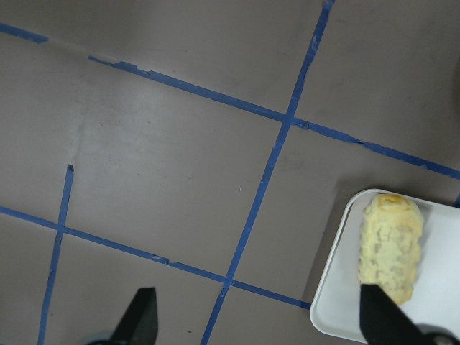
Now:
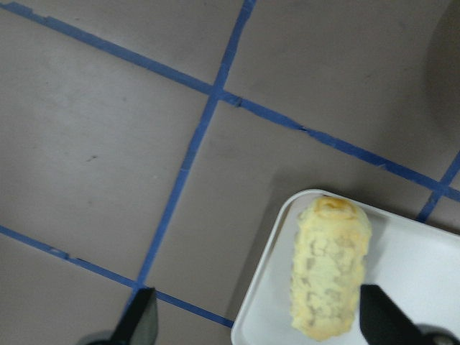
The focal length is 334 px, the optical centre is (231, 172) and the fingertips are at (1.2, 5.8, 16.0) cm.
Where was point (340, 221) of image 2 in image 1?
[399, 212]
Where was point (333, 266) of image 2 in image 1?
[395, 248]
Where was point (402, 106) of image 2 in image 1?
[436, 118]
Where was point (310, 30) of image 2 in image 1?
[361, 67]
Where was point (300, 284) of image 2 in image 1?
[369, 265]
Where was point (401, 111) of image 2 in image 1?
[436, 122]
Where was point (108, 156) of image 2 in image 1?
[200, 176]
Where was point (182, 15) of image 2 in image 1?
[259, 62]
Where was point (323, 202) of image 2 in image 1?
[382, 198]
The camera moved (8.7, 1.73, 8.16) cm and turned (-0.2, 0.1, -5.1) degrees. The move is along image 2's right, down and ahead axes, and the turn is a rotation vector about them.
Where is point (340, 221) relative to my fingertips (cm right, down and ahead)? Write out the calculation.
Same point in image 1: (399, 212)
Lens distortion: small
Without the rotation = (399, 212) rotated by (0.2, -0.1, 5.1) degrees = (394, 226)
Disparity in x = 394 - 340 = 54 px
Pixels from centre = 394 - 231 = 163 px
Depth = (focal length · move right - pixels from centre · move ahead) / disparity = (334 · 8.7 - 163 · 8.16) / 54 = (2905.8 - 1330.08) / 54 = 1575.72 / 54 = 29.2 cm
Right of the camera = (x - centre x) · depth / focal length = (340 - 231) · 29.2 / 334 = 9.5 cm
Down from the camera = (y - centre y) · depth / focal length = (221 - 172) · 29.2 / 334 = 4.3 cm
From the fingertips = (right, down, depth) - fingertips = (9.5, 4.3, 29.2) - (1.2, 5.8, 16.0) = (8.3, -1.5, 13.2) cm
Is that point where the fingertips would close? no
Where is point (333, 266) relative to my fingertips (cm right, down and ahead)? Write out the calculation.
Same point in image 1: (395, 248)
Lens distortion: small
Without the rotation = (395, 248) rotated by (0.2, -0.1, 5.1) degrees = (387, 261)
Disparity in x = 387 - 333 = 54 px
Pixels from centre = 387 - 231 = 156 px
Depth = (focal length · move right - pixels from centre · move ahead) / disparity = (334 · 8.7 - 156 · 8.16) / 54 = (2905.8 - 1272.96) / 54 = 1632.84 / 54 = 30.2 cm
Right of the camera = (x - centre x) · depth / focal length = (333 - 231) · 30.2 / 334 = 9.2 cm
Down from the camera = (y - centre y) · depth / focal length = (266 - 172) · 30.2 / 334 = 8.5 cm
From the fingertips = (right, down, depth) - fingertips = (9.2, 8.5, 30.2) - (1.2, 5.8, 16.0) = (8.0, 2.7, 14.2) cm
Is that point where the fingertips would close? no
